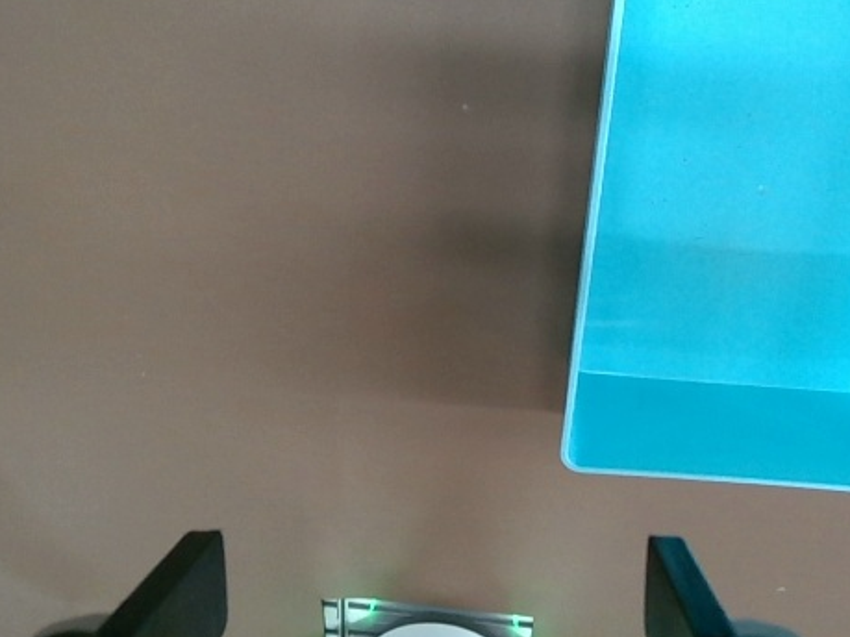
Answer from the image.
Input: Is the turquoise bin near (837, 169) left or right of the robot hand?
Output: Right
Input: Distance from the jaw tips to the turquoise bin near (837, 169) along the approach axis? A rough figure will do.
Output: 30 centimetres
Input: For the tool to point directly at the turquoise bin near (837, 169), does it move up or down in the camera picture?
Output: Up
